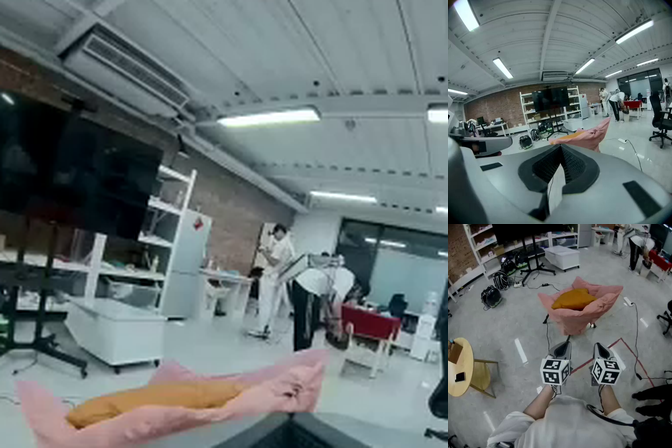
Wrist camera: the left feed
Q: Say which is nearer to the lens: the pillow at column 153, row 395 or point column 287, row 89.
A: the pillow at column 153, row 395
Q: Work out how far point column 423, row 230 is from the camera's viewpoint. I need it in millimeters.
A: 4597 mm
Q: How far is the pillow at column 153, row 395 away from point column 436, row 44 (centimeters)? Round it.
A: 263 cm
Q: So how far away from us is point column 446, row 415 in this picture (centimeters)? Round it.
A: 138 cm
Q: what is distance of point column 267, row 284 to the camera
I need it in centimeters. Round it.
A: 400 cm
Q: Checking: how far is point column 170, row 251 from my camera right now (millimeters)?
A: 3736 mm
